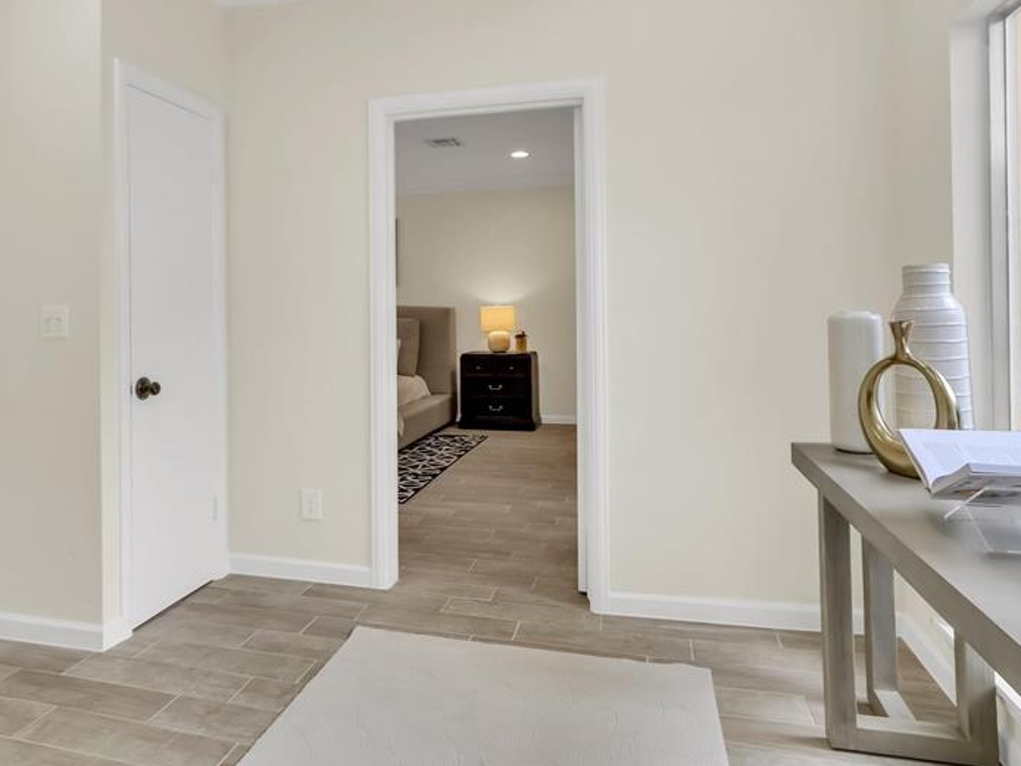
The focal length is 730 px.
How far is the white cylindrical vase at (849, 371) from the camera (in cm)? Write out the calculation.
Endpoints: (856, 310), (856, 453)
True size ≈ 35.8 cm
Size in pixels = 453 − 310 = 143 px
Distance = focal length × true size / size in pixels = 730 × 35.8 / 143 = 182.8 cm
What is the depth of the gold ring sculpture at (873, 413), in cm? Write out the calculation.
Endpoints: (908, 321), (909, 479)
True size ≈ 35.0 cm
Size in pixels = √((909 − 908)² + (479 − 321)²) = 158 px
Distance = focal length × true size / size in pixels = 730 × 35.0 / 158 = 161.7 cm
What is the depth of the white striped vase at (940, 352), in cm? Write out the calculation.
Endpoints: (927, 264), (932, 427)
True size ≈ 37.6 cm
Size in pixels = √((932 − 927)² + (427 − 264)²) = 163 px
Distance = focal length × true size / size in pixels = 730 × 37.6 / 163 = 168.4 cm
